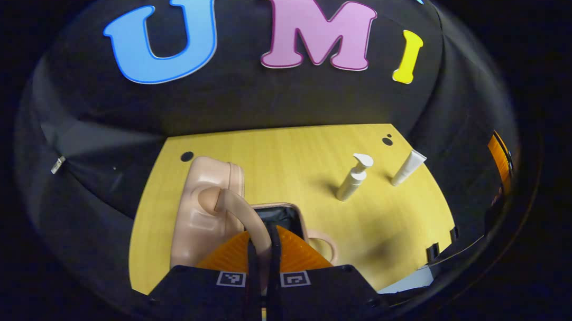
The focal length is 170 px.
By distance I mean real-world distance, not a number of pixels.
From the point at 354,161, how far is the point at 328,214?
256 millimetres

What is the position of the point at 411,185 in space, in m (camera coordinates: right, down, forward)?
(0.493, 0.115, 0.529)

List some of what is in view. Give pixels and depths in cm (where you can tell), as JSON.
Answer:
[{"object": "wooden table", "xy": [297, 154], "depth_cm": 61.4}, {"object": "white tube", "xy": [407, 167], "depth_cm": 44.5}, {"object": "white pump bottle", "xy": [353, 183], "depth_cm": 42.0}, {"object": "lid", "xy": [203, 207]}]

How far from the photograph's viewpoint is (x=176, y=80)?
37.2 centimetres

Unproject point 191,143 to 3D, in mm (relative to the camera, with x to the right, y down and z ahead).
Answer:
(-389, -77, 625)

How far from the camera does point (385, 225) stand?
1.423ft

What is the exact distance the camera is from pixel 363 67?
451 mm

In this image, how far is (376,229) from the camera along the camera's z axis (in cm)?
42.6

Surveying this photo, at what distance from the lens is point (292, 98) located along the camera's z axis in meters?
0.543

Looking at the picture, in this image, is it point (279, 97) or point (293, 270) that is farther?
point (279, 97)

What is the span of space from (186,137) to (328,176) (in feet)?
1.970

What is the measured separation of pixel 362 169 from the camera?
0.388 metres

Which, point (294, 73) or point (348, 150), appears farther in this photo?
point (348, 150)

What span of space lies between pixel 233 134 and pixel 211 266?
2.118ft

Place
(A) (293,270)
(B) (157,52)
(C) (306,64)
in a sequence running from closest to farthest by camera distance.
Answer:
(A) (293,270) < (B) (157,52) < (C) (306,64)

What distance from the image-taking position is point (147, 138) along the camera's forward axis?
0.571 metres

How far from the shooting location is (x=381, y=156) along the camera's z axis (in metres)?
0.628

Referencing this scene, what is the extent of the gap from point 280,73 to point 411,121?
0.793 m
